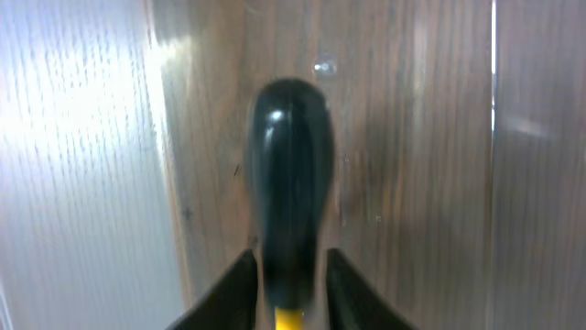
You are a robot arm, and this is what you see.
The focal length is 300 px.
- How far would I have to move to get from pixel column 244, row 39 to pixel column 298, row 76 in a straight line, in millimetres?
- Approximately 30 mm.
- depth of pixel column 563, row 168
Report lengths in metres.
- Maybe 0.155 m.
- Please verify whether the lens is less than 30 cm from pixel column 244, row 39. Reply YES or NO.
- YES
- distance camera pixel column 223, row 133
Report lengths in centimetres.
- It's roughly 14.6 cm from the lens.
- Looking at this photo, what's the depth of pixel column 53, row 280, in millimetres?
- Looks like 154 mm.
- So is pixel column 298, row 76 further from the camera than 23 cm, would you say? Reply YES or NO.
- NO
